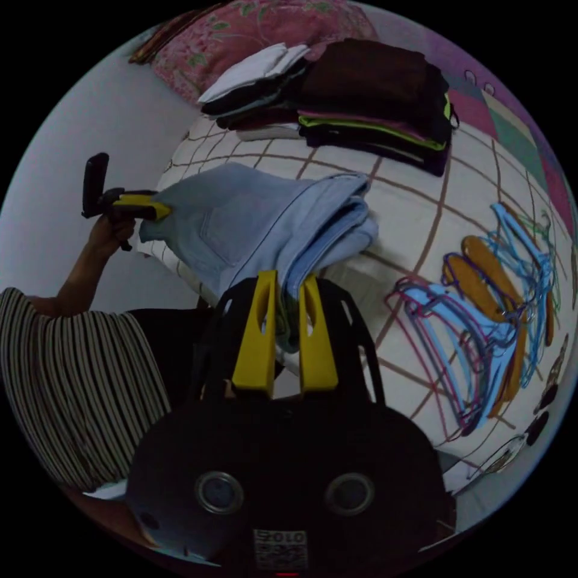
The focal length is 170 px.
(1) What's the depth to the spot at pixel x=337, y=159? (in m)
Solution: Roughly 0.441 meters.
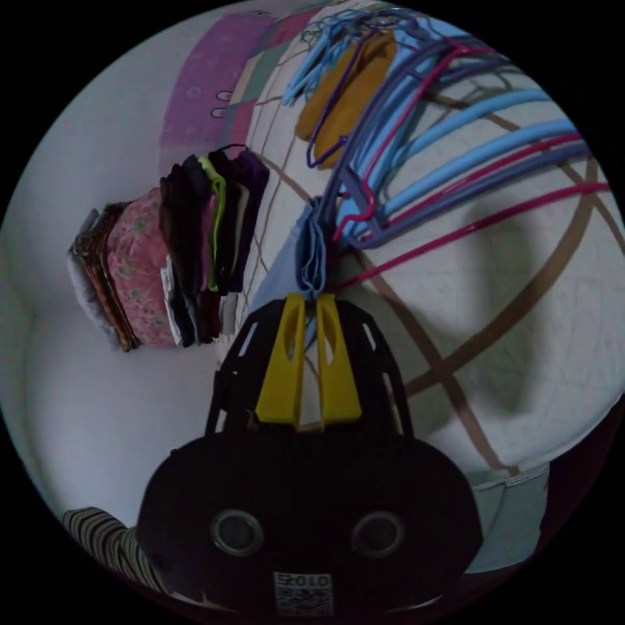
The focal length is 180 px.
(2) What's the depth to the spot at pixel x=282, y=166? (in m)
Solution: Roughly 0.352 meters.
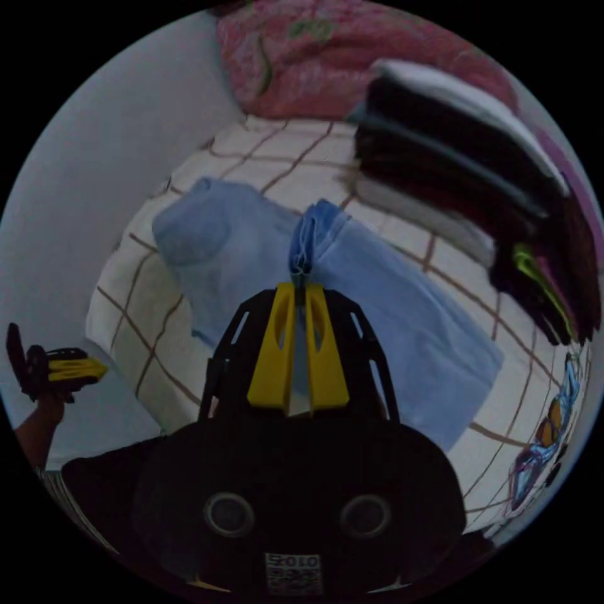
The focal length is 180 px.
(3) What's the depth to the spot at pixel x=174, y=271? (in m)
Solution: Roughly 0.359 meters.
